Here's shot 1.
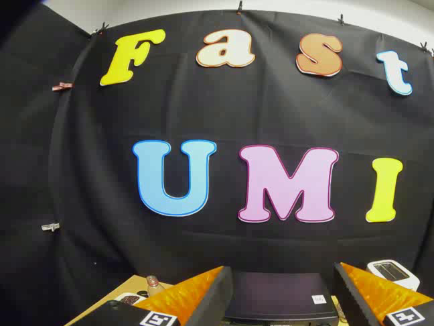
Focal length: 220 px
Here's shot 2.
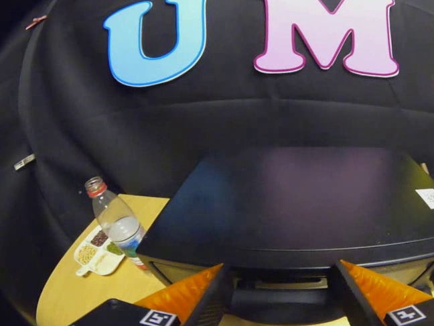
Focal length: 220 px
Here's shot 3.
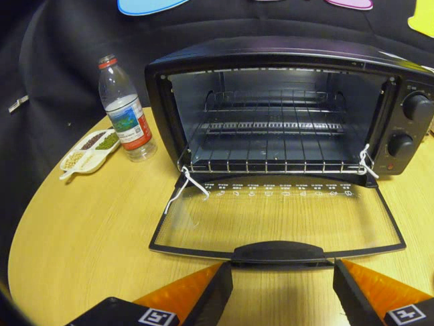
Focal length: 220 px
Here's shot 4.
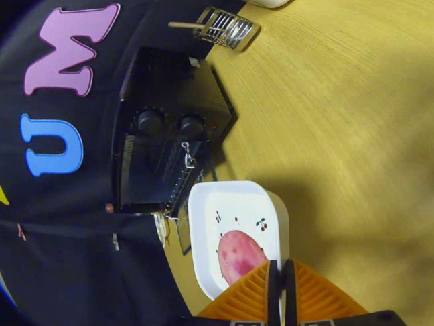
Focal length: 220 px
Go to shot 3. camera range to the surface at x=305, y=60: 6.6 inches
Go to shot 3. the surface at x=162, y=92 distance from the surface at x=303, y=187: 8.7 inches
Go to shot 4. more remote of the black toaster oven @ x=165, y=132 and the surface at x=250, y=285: The black toaster oven @ x=165, y=132
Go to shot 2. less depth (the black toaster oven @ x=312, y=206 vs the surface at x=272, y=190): The black toaster oven @ x=312, y=206
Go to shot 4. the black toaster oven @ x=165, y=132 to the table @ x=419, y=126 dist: 12.4 inches
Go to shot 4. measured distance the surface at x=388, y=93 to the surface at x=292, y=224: 7.8 inches
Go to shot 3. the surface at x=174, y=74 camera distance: 8.2 inches
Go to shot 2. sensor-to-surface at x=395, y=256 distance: 4.1 inches
